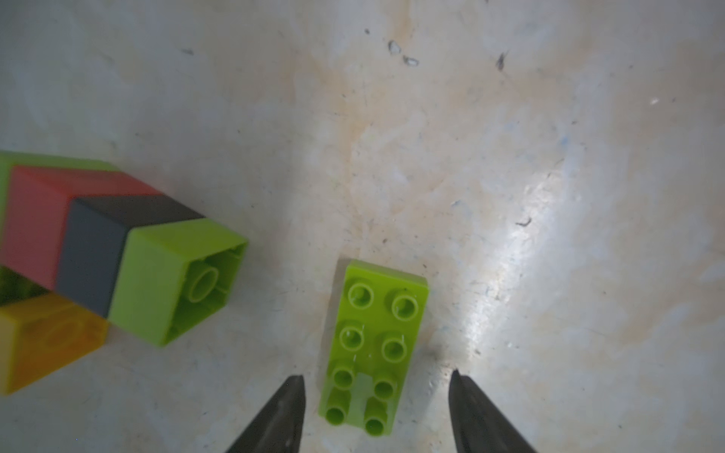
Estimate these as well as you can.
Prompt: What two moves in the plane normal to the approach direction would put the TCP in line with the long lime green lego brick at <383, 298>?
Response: right 0.4 cm, up 2.9 cm

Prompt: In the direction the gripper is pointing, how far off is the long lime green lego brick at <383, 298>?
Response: 1.0 cm

